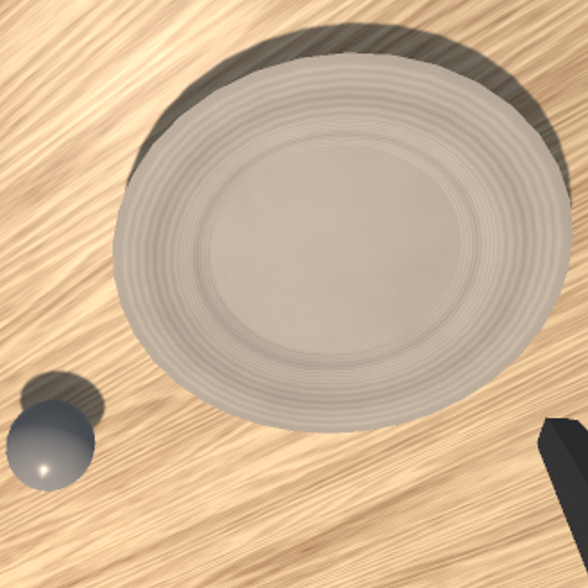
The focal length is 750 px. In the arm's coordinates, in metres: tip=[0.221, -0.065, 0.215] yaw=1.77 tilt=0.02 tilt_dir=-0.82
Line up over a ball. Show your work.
Ball: at (50, 445)
Where the gripper would land: (229, 50)
Offset right in the picture ≈ -0.069 m
Offset up in the picture ≈ -0.168 m
Picture right, in the arm's axes = (cos(yaw), sin(yaw)) = (cos(1.77), sin(1.77)) = (-0.198, 0.980)
Picture up, in the arm's axes = (-sin(yaw), cos(yaw)) = (-0.980, -0.198)
Move = offset right × picture right + offset up × picture up = -0.069 × (-0.198, 0.980) + (-0.168) × (-0.980, -0.198) = (0.178, -0.034) m
Target = tip + move = (0.221, -0.065) + (0.178, -0.034) = (0.399, -0.099) m
Distance to move = √(0.178² + (-0.034)²) = 0.181 m
Lined up before the move (within 0.02 m)? 0.181 ≥ 0.02, so no
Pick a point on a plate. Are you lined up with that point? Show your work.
Plate: at (342, 243)
Where the gripper would land: (229, 50)
Offset right in the picture ≈ 0.048 m
Offset up in the picture ≈ -0.076 m
Picture right, in the arm's axes = (cos(yaw), sin(yaw)) = (cos(1.77), sin(1.77)) = (-0.198, 0.980)
Picture up, in the arm's axes = (-sin(yaw), cos(yaw)) = (-0.980, -0.198)
Move = offset right × picture right + offset up × picture up = 0.048 × (-0.198, 0.980) + (-0.076) × (-0.980, -0.198) = (0.065, 0.062) m
Target = tip + move = (0.221, -0.065) + (0.065, 0.062) = (0.286, -0.003) m
Distance to move = √(0.065² + 0.062²) = 0.090 m
Lined up (within 0.02 m)? 0.090 ≥ 0.02, so no
